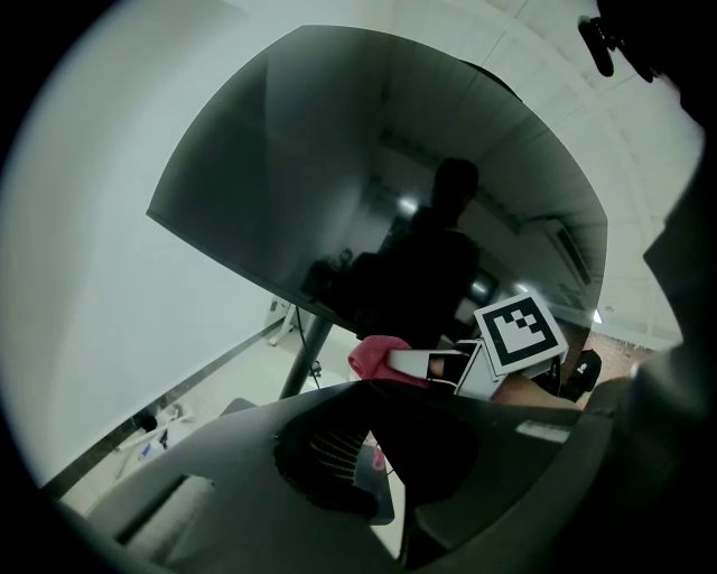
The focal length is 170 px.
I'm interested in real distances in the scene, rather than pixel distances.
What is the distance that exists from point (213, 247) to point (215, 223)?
1.57 inches

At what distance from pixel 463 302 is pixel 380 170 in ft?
0.752

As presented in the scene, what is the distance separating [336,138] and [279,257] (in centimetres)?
20.2

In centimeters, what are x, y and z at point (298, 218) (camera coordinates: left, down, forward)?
(8.7, -10.1, 22.3)

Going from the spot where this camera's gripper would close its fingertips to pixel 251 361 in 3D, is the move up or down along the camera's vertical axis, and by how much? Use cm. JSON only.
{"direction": "down", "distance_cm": 53.6}

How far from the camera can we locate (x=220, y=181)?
0.213m

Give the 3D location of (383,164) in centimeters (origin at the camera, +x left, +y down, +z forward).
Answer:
(-3.4, -18.1, 21.1)

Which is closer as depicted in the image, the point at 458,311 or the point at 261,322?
the point at 458,311

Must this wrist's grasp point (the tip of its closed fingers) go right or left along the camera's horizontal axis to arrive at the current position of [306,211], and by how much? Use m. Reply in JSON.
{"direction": "left", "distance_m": 0.084}

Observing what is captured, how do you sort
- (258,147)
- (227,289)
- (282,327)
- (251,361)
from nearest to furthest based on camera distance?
(258,147) → (227,289) → (251,361) → (282,327)

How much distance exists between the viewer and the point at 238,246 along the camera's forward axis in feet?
0.748

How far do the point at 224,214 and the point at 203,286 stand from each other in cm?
68.4

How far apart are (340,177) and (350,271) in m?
0.137

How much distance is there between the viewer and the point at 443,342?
9.60 inches

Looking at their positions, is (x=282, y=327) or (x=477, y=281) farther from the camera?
(x=282, y=327)

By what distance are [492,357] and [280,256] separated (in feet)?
0.890

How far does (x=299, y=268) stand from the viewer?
0.758 ft

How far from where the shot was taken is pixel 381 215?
8.70 inches

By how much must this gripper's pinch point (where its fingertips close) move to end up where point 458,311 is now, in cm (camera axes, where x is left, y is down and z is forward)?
(-14.3, -2.0, 12.7)

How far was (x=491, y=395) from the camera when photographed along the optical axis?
0.104 meters

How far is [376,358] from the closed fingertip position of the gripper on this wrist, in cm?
9.6

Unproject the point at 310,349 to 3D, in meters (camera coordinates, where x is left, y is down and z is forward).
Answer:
(0.111, 0.136, 0.363)

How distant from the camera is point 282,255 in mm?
229

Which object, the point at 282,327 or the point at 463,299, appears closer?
the point at 463,299

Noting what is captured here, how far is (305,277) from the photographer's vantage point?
232mm

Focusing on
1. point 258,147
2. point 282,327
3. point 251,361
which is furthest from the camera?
point 282,327

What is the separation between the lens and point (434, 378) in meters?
0.154
